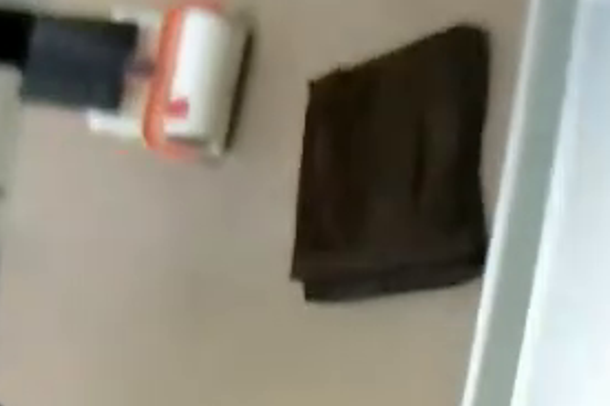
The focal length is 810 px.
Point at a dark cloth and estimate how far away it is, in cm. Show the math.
Position in the image: (392, 140)
Opposite edges: (390, 56), (390, 292)
Apparent size = 292 - 56 = 236 px
Real size ≈ 16.1 cm
Distance from the camera = focal length · real size / apparent size = 810 · 16.1 / 236 = 55.3 cm
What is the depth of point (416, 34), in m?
0.53
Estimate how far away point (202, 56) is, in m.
0.63
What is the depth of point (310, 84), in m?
0.59
